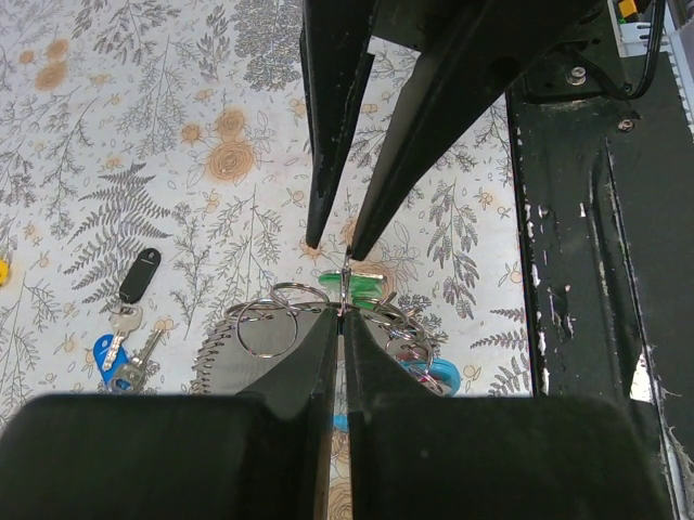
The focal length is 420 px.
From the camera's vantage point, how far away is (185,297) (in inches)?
12.91

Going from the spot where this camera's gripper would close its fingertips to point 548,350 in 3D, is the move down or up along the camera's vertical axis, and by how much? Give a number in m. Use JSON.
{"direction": "down", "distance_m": 0.036}

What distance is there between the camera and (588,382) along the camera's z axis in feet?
0.842

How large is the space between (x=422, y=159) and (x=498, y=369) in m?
0.194

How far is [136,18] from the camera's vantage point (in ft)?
1.516

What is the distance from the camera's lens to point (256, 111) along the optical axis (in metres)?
0.383

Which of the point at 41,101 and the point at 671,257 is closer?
the point at 671,257

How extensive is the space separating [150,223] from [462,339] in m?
0.272

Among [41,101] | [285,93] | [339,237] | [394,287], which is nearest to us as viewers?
[394,287]

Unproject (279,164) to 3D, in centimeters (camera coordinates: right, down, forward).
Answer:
(-6.0, -8.6, 35.7)

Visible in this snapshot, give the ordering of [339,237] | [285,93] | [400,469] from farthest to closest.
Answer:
[285,93], [339,237], [400,469]

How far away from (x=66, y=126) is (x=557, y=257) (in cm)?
47.0

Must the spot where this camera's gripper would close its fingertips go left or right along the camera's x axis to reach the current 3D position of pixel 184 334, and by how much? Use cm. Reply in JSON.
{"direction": "left", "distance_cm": 12.0}

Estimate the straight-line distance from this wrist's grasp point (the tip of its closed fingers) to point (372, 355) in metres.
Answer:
0.050

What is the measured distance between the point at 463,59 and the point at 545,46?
1.7cm

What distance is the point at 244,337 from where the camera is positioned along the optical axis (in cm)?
16.5

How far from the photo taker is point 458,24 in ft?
0.312

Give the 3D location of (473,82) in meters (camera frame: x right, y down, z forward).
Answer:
(0.030, -0.044, 0.100)

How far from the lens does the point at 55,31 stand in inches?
18.91

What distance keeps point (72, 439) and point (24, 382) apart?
384mm

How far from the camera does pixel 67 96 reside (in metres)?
0.437

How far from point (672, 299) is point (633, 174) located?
3.60 inches

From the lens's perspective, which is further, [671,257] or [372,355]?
[671,257]

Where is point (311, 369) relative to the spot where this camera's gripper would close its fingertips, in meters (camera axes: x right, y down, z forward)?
(-0.004, 0.004, -0.058)

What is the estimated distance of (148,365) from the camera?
313mm

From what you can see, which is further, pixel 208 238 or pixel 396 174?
pixel 208 238

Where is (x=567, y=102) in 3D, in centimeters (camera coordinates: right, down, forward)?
(17.0, -12.7, 32.5)
